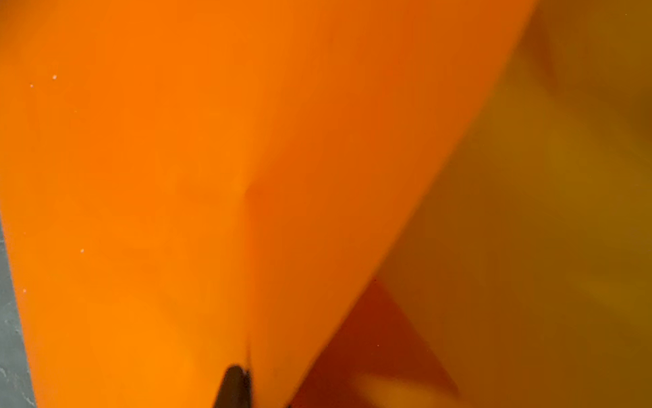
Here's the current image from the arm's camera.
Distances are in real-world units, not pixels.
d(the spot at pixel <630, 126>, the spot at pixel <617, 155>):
4 mm
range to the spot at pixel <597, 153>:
78 mm
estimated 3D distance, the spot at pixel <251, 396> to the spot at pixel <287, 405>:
7 mm
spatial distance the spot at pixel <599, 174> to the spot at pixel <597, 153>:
3 mm
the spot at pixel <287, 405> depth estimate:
84 mm
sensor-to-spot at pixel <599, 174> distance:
79 mm
